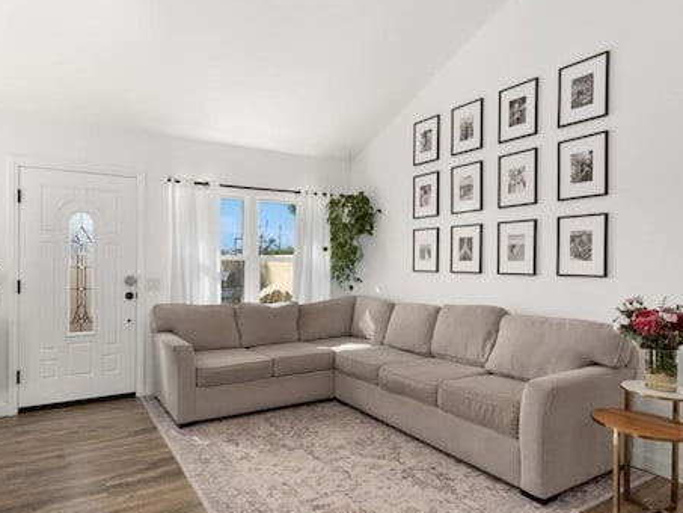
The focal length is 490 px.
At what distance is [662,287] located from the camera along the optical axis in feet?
10.4

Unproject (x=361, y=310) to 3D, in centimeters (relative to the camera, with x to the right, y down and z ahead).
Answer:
(19, 55, 509)

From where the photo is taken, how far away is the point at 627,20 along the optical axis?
3.34m

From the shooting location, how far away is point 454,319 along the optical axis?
4.04m

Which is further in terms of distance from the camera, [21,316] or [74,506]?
[21,316]

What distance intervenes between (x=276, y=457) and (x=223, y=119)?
3.00 m

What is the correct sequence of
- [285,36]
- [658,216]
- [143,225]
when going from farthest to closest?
1. [143,225]
2. [285,36]
3. [658,216]

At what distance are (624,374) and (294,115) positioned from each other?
11.1ft

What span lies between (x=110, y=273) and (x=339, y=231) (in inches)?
92.0

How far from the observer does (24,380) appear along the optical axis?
392cm

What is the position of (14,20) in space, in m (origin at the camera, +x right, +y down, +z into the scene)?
(-2.11, -1.52, 3.06)

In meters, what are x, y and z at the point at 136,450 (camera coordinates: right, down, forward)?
(-1.39, 1.31, 3.23)

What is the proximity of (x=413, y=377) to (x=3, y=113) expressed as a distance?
3.83 m

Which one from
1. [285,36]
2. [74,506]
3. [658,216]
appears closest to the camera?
[74,506]

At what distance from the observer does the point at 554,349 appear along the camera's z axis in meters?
3.29

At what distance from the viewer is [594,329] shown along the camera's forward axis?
320cm

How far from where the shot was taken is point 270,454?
3.21 m

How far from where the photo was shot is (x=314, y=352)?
4279 mm

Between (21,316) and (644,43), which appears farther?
(21,316)

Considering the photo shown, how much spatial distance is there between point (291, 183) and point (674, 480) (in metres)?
4.04

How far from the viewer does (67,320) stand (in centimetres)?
411

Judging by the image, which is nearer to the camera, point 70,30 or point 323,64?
point 70,30

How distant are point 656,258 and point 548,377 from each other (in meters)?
1.09
